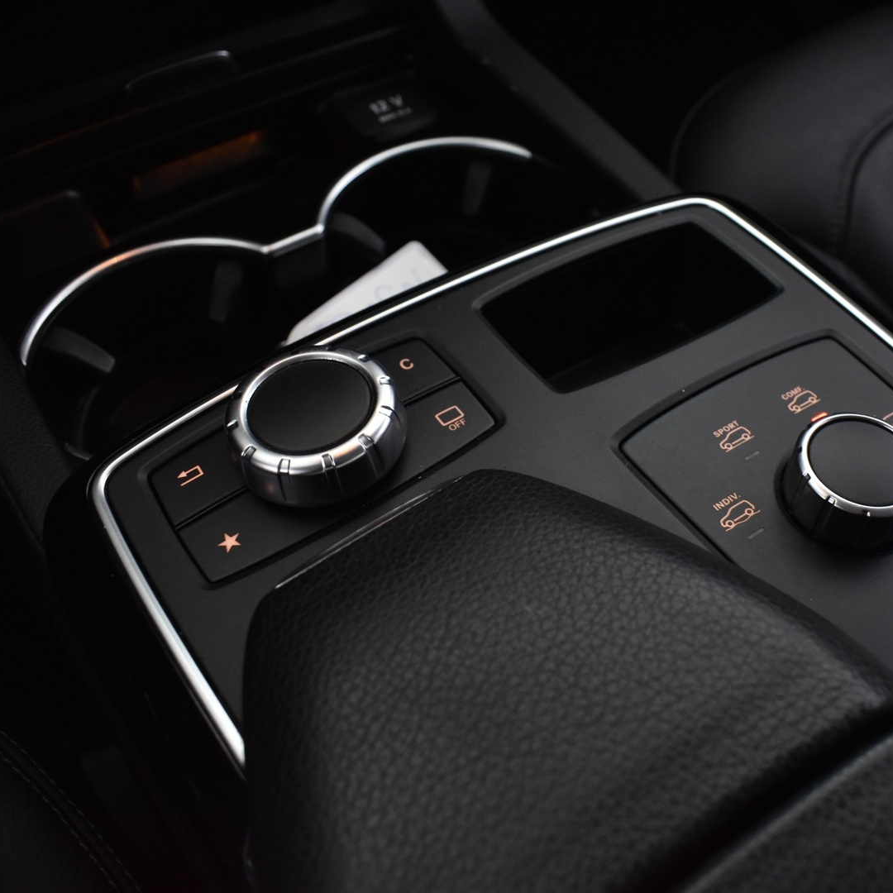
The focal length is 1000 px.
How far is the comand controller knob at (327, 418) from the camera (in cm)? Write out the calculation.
Opposite edges: (225, 427), (407, 427)
Real size ≈ 4.7 cm
Size in pixels = 407 − 225 = 182 px
Distance = focal length × real size / size in pixels = 1000 × 4.7 / 182 = 25.8 cm
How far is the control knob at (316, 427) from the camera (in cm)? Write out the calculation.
Opposite edges: (225, 427), (406, 427)
Real size ≈ 4.7 cm
Size in pixels = 406 − 225 = 181 px
Distance = focal length × real size / size in pixels = 1000 × 4.7 / 181 = 26.0 cm
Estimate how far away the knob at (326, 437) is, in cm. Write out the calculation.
Opposite edges: (225, 427), (406, 427)
Real size ≈ 4.7 cm
Size in pixels = 406 − 225 = 181 px
Distance = focal length × real size / size in pixels = 1000 × 4.7 / 181 = 26.0 cm
